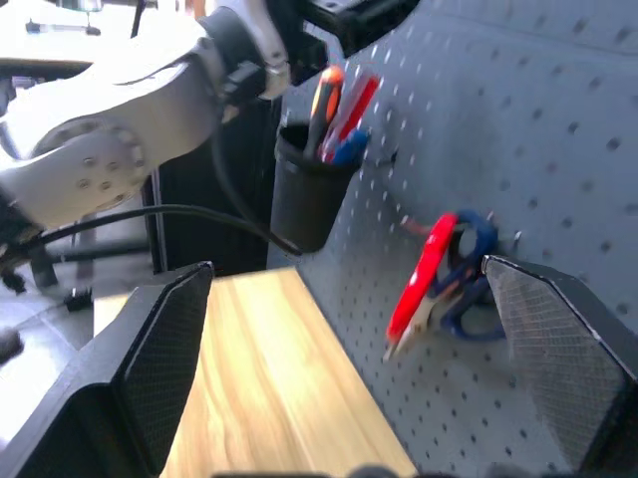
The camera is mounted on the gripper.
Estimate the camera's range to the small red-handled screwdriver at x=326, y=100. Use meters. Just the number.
0.349

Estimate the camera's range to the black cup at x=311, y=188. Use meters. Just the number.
0.337

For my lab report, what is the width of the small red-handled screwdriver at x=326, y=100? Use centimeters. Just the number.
2.2

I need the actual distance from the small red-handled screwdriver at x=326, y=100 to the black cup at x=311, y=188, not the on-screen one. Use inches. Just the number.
3.2

